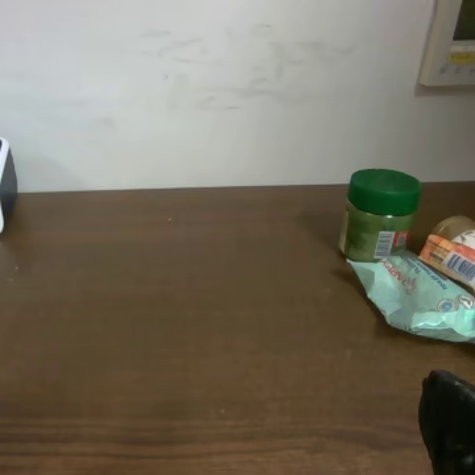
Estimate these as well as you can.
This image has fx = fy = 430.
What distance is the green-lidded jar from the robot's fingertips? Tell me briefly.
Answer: 36.0cm away.
